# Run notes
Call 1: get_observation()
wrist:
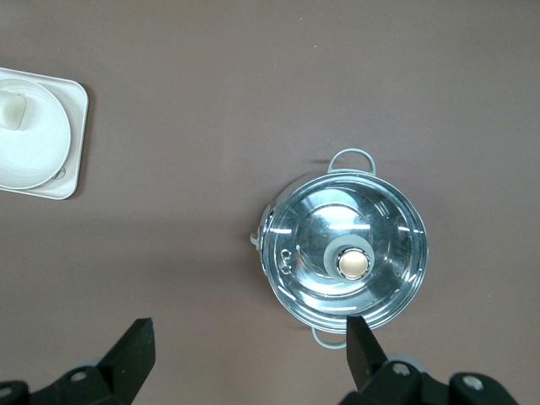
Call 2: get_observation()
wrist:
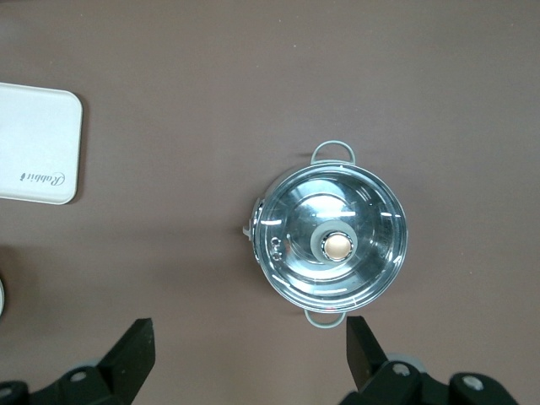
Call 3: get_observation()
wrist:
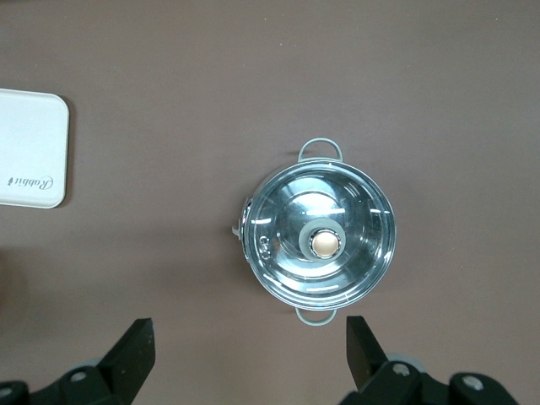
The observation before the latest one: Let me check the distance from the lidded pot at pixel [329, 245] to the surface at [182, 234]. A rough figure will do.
0.32 m

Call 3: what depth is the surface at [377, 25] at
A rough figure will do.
0.61 m

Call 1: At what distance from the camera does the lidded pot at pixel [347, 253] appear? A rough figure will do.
0.43 m

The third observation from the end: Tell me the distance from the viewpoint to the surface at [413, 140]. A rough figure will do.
0.59 m

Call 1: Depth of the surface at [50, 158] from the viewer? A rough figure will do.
0.60 m

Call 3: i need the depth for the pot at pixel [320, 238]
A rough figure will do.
0.46 m

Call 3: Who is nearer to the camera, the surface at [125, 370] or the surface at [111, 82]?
the surface at [125, 370]

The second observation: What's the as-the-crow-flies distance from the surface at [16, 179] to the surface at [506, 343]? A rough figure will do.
1.04 m

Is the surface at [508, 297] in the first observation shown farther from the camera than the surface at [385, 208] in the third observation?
yes

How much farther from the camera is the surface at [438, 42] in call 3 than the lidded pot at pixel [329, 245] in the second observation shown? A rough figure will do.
0.15 m

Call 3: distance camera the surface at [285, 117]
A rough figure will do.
0.63 m

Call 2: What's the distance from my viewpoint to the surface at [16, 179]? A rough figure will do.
0.63 m

